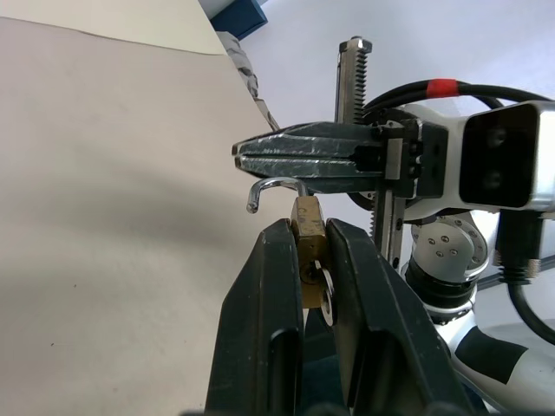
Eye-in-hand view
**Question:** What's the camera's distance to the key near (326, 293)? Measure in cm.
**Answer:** 8.5 cm

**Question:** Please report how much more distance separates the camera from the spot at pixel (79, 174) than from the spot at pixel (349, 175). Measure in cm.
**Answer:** 7.9 cm

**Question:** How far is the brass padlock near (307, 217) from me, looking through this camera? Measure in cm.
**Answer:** 10.0 cm

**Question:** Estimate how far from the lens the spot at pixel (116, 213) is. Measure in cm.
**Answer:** 24.0 cm

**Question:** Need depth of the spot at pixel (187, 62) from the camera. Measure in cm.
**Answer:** 46.9 cm

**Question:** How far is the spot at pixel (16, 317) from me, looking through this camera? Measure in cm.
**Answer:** 15.9 cm

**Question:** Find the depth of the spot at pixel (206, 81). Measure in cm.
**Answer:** 50.0 cm

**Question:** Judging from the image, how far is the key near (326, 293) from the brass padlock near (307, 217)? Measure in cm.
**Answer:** 2.4 cm

